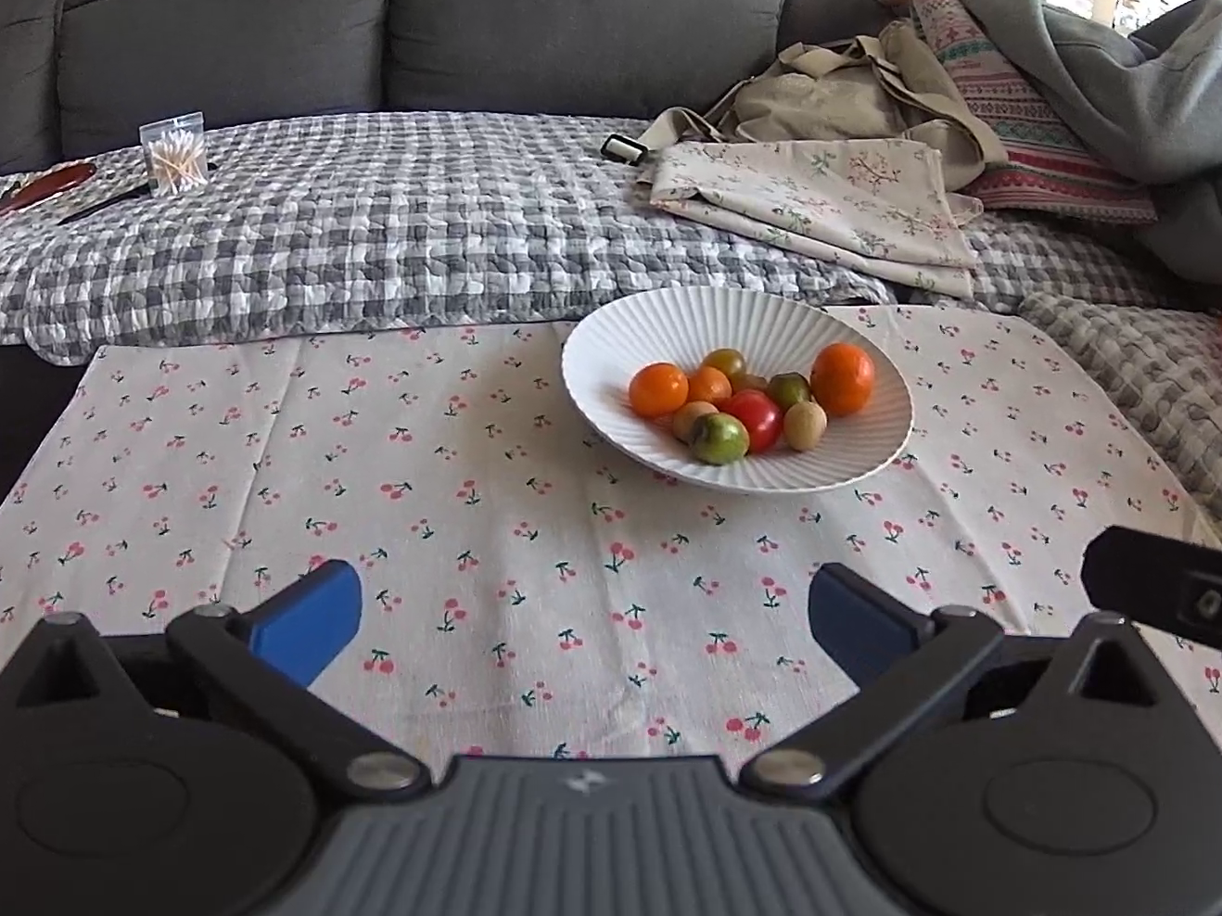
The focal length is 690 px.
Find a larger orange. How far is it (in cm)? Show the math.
Pixel: (843, 374)
Edges: (842, 343), (842, 415)
Size in the image = 415 - 343 = 72 px
Actual size ≈ 4.3 cm
Depth = focal length * actual size / size in the image = 690 * 4.3 / 72 = 41.2 cm
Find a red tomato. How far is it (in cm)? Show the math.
Pixel: (750, 407)
Edges: (739, 391), (774, 443)
Size in the image = sqrt((774 - 739)^2 + (443 - 391)^2) = 63 px
Actual size ≈ 3.6 cm
Depth = focal length * actual size / size in the image = 690 * 3.6 / 63 = 39.4 cm
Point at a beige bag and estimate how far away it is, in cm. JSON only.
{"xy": [884, 85], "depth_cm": 73.8}
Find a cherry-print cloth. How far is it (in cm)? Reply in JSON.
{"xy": [559, 600], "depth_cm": 31.6}
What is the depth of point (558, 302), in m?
0.51
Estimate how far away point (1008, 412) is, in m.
0.44
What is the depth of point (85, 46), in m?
0.78
